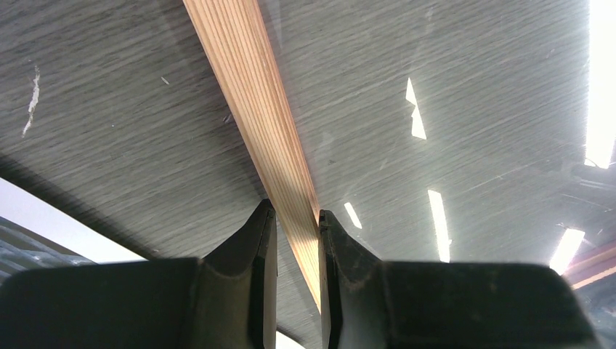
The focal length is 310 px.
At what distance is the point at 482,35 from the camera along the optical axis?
13.5 centimetres

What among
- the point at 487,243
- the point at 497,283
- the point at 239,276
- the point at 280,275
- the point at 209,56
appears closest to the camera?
the point at 497,283

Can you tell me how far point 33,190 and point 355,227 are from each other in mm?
152

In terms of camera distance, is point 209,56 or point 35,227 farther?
point 35,227

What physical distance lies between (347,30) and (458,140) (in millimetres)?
92

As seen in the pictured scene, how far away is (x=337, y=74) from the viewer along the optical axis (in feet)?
0.416

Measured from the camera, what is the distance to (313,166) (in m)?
0.151

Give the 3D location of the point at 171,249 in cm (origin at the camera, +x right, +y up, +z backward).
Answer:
(-6.9, -3.7, -15.6)

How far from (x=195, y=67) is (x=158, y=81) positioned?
14 mm

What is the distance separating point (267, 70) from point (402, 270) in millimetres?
89

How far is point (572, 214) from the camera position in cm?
26.1

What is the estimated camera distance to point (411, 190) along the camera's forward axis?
0.183 m

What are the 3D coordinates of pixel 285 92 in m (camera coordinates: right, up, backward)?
(-0.009, 0.033, -0.125)

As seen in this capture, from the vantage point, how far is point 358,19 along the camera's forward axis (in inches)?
4.57

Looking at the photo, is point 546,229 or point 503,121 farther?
point 546,229

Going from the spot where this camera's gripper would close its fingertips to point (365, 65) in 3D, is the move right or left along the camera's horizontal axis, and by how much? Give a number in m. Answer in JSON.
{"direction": "right", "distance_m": 0.026}

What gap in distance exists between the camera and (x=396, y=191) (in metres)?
0.179

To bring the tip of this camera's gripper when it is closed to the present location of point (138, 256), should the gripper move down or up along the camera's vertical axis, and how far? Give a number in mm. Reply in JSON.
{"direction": "down", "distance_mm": 19}

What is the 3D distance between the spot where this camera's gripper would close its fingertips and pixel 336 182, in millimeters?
26

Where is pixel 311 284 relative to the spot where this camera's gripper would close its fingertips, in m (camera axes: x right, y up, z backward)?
(0.006, -0.044, -0.028)

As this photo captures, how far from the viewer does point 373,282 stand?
4.2 cm

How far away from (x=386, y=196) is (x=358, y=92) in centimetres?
6.9

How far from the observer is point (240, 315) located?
70 mm

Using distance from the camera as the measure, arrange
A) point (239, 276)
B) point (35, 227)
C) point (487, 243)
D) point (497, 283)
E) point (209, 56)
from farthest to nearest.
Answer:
point (487, 243) > point (35, 227) > point (209, 56) > point (239, 276) > point (497, 283)

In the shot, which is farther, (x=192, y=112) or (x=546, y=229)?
(x=546, y=229)

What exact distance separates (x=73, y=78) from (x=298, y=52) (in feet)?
0.250

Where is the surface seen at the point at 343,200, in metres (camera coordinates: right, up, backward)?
(0.019, -0.014, -0.171)
